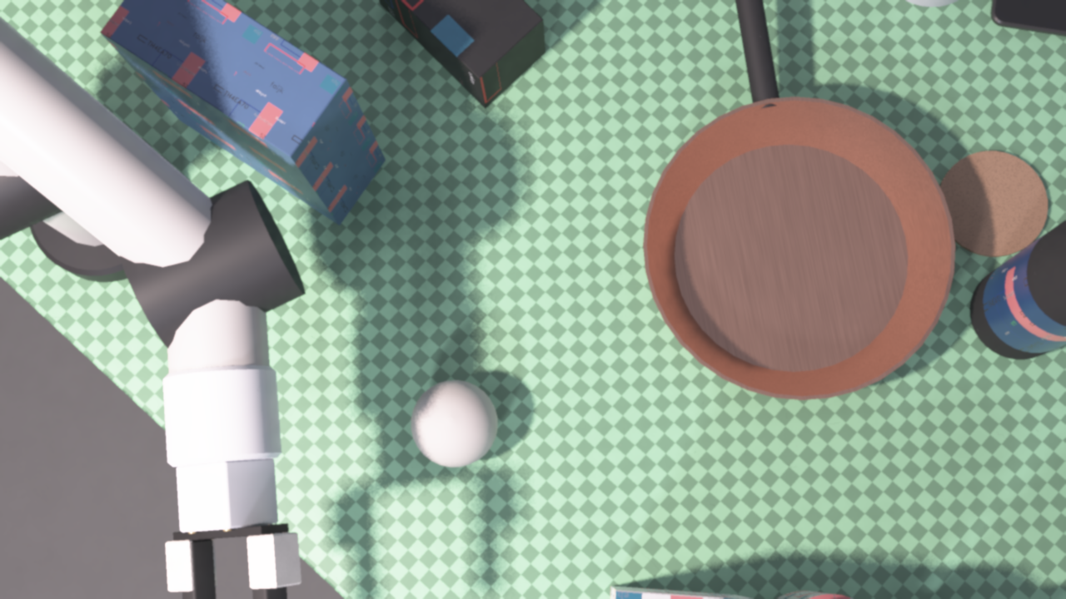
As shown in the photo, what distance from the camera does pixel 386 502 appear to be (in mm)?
1142

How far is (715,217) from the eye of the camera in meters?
1.17

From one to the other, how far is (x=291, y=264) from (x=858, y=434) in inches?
18.36

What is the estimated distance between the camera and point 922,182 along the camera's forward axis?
113.7 cm

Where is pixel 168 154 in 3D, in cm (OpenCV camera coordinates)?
(-30.1, -12.0, 119.9)

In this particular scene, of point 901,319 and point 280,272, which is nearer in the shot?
point 280,272

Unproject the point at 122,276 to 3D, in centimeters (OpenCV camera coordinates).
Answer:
(-33.0, -1.8, 116.7)

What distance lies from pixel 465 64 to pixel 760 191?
0.26 meters

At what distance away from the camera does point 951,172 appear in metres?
1.17

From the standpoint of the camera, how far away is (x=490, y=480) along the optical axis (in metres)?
1.14

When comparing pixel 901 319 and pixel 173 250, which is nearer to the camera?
pixel 173 250

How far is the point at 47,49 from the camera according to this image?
1.22 m

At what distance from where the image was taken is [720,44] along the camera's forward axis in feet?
3.94

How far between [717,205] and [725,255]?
0.04 m

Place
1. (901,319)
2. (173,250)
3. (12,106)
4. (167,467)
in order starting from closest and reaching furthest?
(12,106), (173,250), (901,319), (167,467)

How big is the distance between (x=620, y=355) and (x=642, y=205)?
12.4 centimetres

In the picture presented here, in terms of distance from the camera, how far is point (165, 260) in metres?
0.93

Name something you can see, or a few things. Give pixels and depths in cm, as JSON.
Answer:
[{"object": "box", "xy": [252, 96], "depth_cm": 98.9}, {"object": "coaster", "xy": [994, 203], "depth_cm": 116.5}]
